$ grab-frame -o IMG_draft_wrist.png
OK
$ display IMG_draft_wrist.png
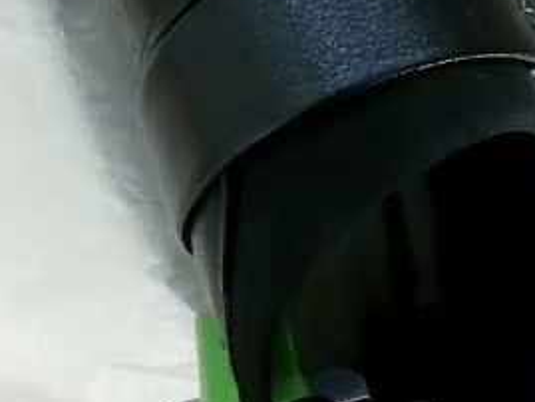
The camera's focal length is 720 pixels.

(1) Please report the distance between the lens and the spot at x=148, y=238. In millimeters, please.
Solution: The spot at x=148, y=238 sits about 196 mm away.
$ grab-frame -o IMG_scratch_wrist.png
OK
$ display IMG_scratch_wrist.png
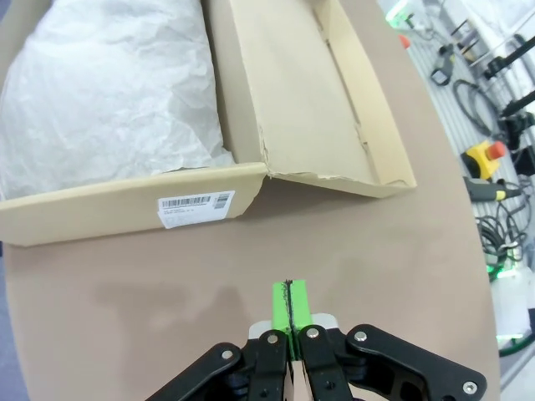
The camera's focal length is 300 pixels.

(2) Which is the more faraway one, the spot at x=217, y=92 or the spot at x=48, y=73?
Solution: The spot at x=217, y=92 is deeper.
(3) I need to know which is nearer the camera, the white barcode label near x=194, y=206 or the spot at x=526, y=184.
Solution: That would be the white barcode label near x=194, y=206.
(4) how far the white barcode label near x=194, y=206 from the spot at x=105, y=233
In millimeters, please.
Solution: It's about 105 mm.
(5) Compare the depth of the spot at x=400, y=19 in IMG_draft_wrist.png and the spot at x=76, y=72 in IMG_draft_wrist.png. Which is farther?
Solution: the spot at x=76, y=72 in IMG_draft_wrist.png
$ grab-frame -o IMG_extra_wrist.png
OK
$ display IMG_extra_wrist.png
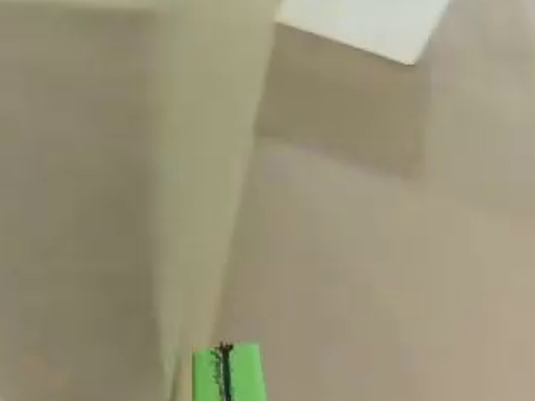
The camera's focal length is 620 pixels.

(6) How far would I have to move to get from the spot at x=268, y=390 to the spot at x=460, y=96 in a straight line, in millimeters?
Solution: roughly 369 mm
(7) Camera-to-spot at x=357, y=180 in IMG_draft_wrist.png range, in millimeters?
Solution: It's roughly 96 mm from the lens.
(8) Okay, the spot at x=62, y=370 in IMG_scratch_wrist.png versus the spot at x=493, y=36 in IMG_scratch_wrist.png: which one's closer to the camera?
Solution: The spot at x=62, y=370 in IMG_scratch_wrist.png sits closer.
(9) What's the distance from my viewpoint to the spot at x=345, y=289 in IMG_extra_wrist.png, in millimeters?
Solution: 434 mm, roughly.
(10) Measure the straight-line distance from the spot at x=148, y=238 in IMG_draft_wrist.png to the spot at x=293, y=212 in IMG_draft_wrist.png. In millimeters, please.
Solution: 104 mm or so.
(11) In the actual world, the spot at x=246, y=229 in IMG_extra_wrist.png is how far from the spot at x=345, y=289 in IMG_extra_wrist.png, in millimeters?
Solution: It comes to 83 mm.
